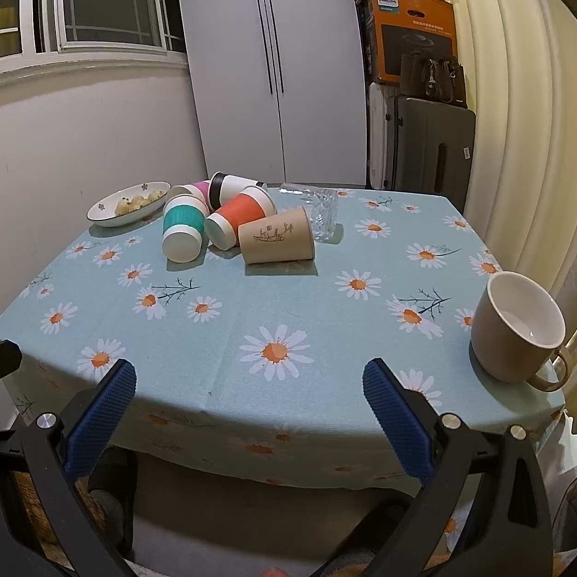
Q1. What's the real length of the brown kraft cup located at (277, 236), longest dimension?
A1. 88 millimeters

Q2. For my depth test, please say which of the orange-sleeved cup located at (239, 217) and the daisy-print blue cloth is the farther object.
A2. the orange-sleeved cup

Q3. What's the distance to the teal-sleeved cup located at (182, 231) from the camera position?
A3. 363 millimeters

